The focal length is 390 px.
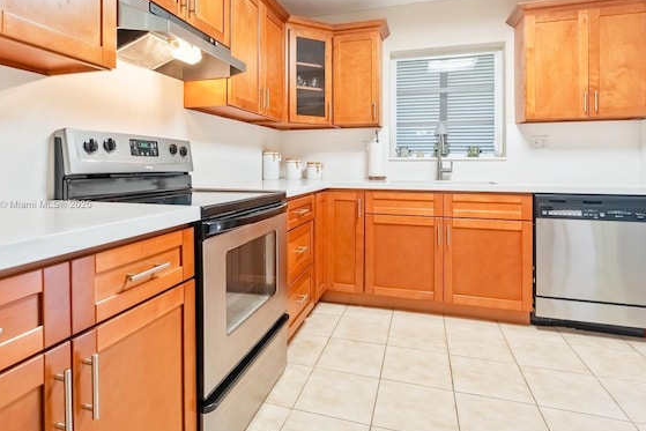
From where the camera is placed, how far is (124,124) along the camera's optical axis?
5.79 feet

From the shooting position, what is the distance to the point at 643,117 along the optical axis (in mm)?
2715

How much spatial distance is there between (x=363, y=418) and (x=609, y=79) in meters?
2.65

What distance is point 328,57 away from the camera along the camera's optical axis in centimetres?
312

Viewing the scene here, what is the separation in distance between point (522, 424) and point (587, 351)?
0.94m

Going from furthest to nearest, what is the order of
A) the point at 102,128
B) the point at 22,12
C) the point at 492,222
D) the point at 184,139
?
the point at 492,222, the point at 184,139, the point at 102,128, the point at 22,12

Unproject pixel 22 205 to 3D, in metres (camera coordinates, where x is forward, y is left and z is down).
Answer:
(1.15, 0.90, -0.03)

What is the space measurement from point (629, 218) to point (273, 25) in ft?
8.38

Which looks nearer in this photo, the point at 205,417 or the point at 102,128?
the point at 205,417

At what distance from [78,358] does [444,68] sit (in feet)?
10.8

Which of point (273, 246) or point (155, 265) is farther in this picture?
point (273, 246)

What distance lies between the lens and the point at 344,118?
124 inches

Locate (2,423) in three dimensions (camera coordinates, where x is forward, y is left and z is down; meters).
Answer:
(0.68, 0.56, 0.36)

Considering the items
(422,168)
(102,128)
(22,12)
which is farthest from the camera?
(422,168)

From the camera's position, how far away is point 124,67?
176cm

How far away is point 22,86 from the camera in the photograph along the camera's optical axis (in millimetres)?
1316

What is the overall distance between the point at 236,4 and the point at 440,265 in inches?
81.8

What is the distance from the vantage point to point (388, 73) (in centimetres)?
334

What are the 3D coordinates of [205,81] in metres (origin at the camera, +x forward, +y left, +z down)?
(2.17, 0.66, -0.75)

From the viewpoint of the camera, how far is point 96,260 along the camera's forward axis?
0.85 m

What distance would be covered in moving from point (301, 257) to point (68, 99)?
142 cm

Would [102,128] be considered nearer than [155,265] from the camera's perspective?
No

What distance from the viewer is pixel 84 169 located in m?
1.48
